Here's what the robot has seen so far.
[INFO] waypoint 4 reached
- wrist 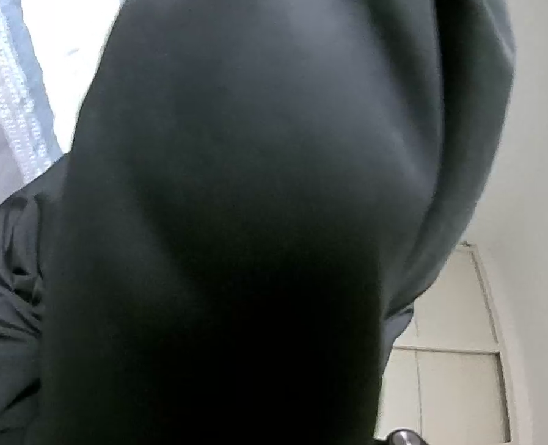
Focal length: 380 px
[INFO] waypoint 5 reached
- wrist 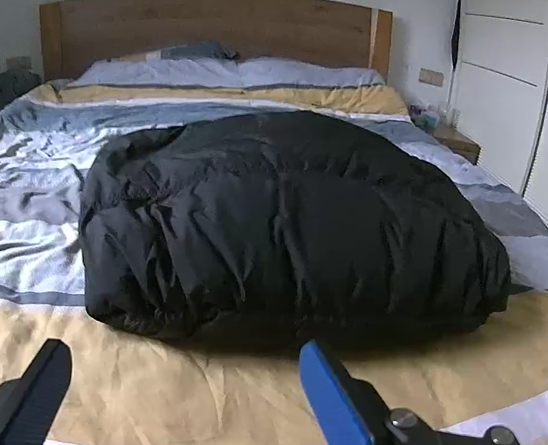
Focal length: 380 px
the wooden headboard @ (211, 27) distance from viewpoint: 1.70m
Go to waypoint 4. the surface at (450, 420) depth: 1.50m
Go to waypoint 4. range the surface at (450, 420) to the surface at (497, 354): 0.53m
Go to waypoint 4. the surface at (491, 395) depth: 1.60m
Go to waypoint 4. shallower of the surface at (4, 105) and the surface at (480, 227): The surface at (4, 105)
